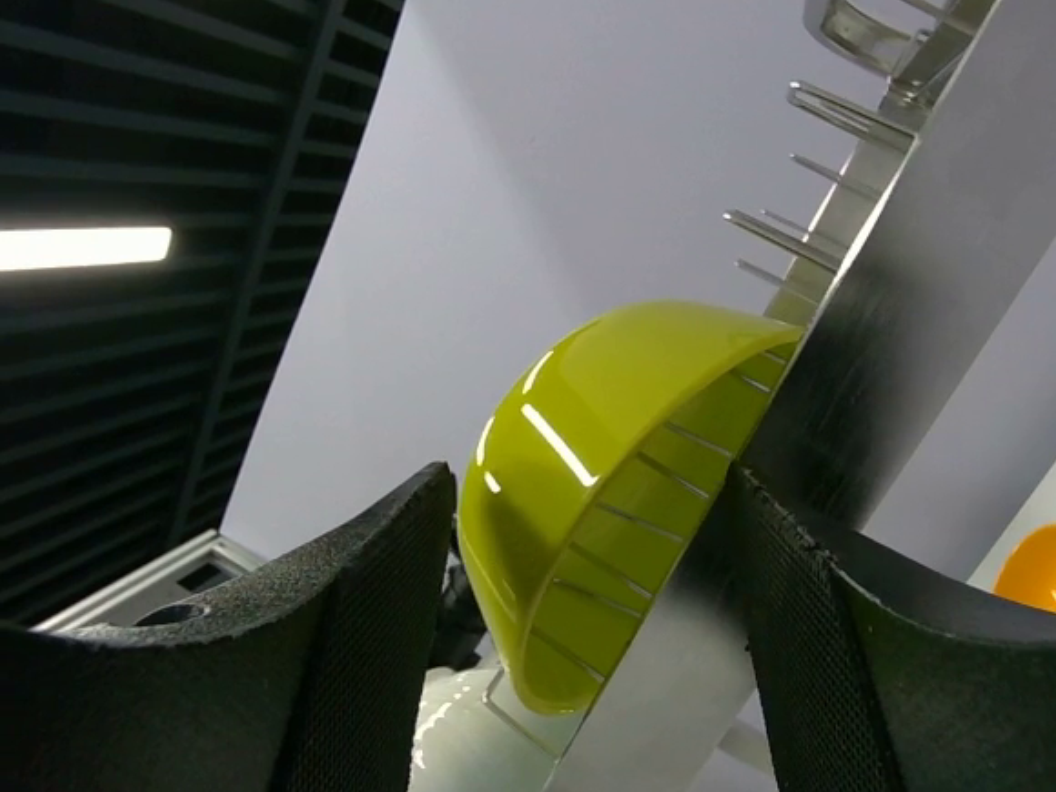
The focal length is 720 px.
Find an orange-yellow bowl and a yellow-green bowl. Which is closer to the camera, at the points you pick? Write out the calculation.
Orange-yellow bowl: pixel (1053, 570), depth ≈ 60.8 cm
Yellow-green bowl: pixel (596, 470), depth ≈ 13.6 cm
Depths: 13.6 < 60.8
Answer: yellow-green bowl
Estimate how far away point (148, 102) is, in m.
2.138
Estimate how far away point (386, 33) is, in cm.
287.0
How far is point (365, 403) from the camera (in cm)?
101.5
